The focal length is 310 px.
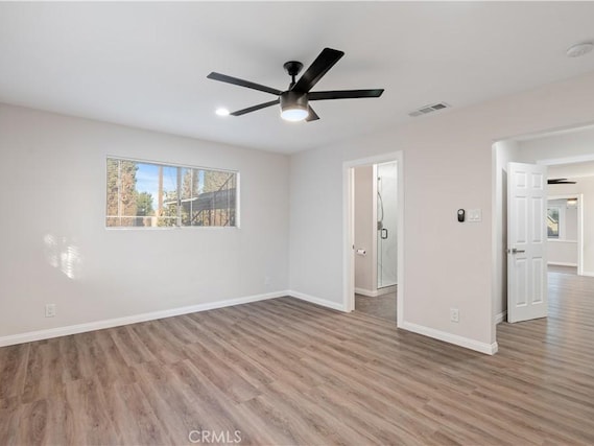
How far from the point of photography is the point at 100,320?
3751mm

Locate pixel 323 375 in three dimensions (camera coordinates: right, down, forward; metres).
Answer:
(0.22, 1.33, 2.73)

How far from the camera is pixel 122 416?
6.85ft

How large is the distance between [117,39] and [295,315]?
3.71m

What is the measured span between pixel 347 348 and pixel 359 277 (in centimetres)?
267

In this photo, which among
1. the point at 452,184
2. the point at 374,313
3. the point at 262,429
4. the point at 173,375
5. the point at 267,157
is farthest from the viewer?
the point at 267,157

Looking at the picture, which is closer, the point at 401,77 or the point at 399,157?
the point at 401,77

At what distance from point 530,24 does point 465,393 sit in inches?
102

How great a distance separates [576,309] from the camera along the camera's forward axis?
4934mm

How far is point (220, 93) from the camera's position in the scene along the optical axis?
9.73ft

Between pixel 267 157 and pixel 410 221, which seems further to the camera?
pixel 267 157

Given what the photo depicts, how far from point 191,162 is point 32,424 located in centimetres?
342

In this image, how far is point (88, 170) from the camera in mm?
3695

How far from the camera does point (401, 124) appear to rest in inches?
156

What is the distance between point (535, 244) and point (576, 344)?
4.71 feet

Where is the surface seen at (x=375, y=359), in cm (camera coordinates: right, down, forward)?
(75, 132, 305)

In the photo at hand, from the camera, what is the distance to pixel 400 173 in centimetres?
399

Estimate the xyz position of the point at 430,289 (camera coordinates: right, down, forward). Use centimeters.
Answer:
(155, 78, 373)

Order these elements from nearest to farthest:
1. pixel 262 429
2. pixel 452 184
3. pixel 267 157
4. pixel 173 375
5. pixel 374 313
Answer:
1. pixel 262 429
2. pixel 173 375
3. pixel 452 184
4. pixel 374 313
5. pixel 267 157

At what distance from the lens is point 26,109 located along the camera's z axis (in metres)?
3.31

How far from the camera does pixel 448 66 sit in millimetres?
2540

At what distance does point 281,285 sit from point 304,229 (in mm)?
1115

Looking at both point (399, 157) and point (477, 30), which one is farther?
point (399, 157)
